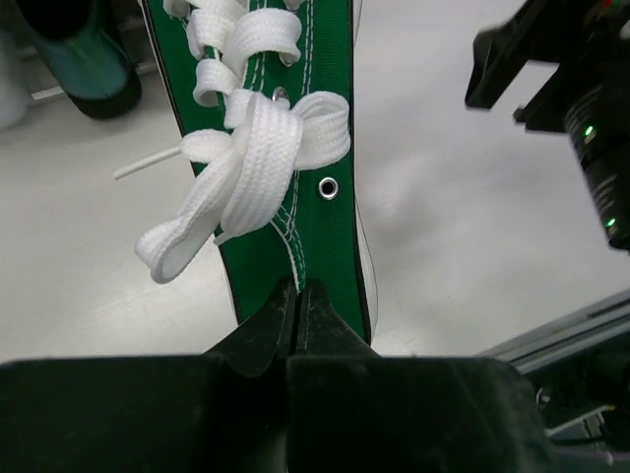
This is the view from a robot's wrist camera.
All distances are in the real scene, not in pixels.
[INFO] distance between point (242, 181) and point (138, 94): 392 millimetres.
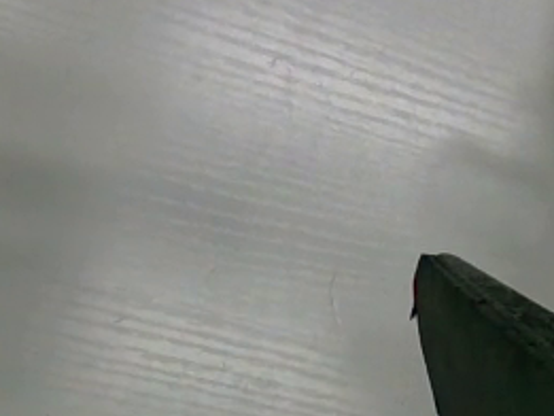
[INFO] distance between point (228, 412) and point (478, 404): 164 millimetres.
